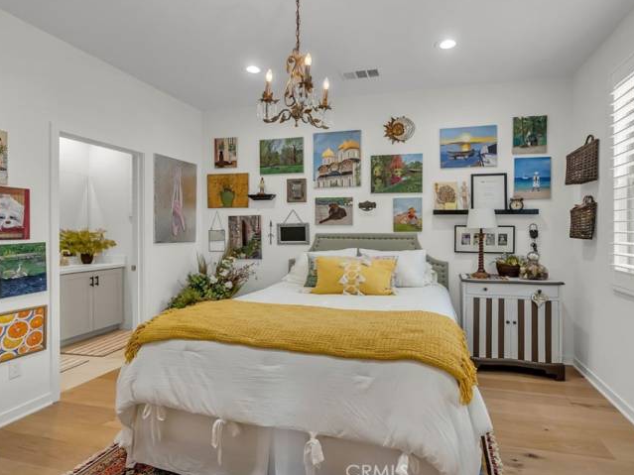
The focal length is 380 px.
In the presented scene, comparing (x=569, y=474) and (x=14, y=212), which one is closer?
(x=569, y=474)

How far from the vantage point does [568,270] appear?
3.45 metres

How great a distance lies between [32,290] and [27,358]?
48cm

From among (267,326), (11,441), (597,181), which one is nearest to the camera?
(267,326)

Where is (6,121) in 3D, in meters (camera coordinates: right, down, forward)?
(-2.09, -0.79, 2.70)

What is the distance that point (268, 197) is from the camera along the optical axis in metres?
4.38

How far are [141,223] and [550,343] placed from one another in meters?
3.96

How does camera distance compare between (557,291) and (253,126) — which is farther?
(253,126)

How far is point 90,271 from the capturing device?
4.51 metres

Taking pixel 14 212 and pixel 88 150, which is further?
pixel 88 150

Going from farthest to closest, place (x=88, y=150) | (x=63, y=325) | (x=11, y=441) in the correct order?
(x=88, y=150), (x=63, y=325), (x=11, y=441)

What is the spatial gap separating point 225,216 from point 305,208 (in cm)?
102

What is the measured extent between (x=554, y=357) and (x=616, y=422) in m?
0.74

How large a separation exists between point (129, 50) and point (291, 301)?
8.02ft

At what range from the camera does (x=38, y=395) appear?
2.87 meters

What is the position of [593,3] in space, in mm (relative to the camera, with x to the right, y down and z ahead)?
(1797, -1519, 2303)

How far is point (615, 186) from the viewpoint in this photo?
254 cm

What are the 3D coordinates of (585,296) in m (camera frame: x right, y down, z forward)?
(2.37, 0.52, 3.15)

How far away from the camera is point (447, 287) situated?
12.3ft

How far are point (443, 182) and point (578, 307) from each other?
5.62 ft

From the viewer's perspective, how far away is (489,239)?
12.0 feet

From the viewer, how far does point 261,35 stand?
2.86 m

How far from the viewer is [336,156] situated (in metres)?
4.15
